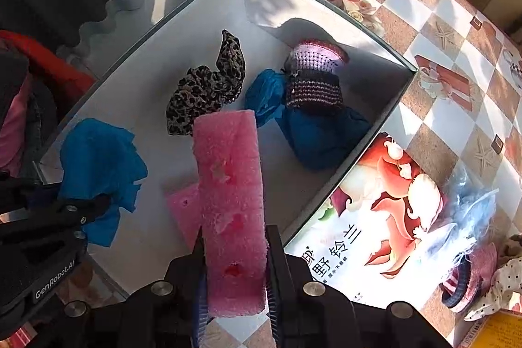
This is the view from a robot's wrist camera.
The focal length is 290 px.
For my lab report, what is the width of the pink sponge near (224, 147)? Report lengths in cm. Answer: 2.0
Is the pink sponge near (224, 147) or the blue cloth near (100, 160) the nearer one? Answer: pink sponge
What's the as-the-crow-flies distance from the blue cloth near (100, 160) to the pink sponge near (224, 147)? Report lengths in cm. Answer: 11.0
